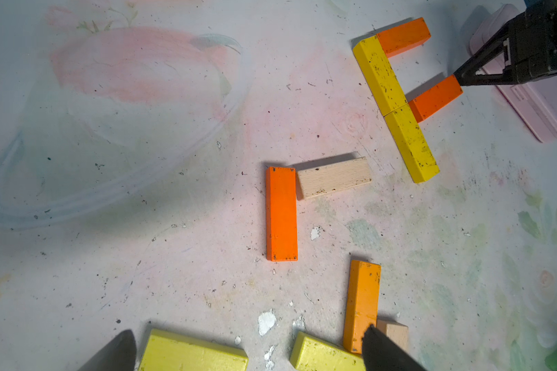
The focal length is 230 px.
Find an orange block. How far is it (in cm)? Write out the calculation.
Position in the image: (280, 176)
Edges: (266, 214), (296, 213)
Apparent size = sqrt((296 - 266)^2 + (214 - 213)^2) = 30 px
Actual size: about 3.1 cm
Depth = focal length * actual size / apparent size = 230 * 3.1 / 30 = 23.8 cm
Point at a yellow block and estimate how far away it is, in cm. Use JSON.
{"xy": [179, 357], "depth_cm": 19.5}
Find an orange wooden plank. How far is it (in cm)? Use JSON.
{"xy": [426, 105], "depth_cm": 29.2}
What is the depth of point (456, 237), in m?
0.299
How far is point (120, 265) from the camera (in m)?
0.204
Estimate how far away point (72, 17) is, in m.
0.216
